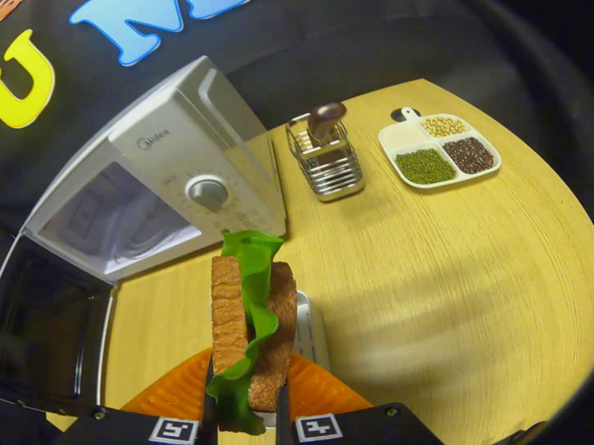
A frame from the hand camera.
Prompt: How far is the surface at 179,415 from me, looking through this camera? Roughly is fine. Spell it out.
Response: sixty millimetres

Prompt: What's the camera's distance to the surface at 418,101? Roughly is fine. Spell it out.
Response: four hundred twenty-one millimetres

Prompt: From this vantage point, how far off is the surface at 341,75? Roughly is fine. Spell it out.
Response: four hundred eighty-six millimetres

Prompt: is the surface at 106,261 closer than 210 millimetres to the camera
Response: no

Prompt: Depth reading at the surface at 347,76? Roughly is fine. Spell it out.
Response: four hundred eighty-eight millimetres

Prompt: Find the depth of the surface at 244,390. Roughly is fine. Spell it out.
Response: eighty-five millimetres

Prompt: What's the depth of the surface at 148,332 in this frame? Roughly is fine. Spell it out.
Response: three hundred thirty-seven millimetres

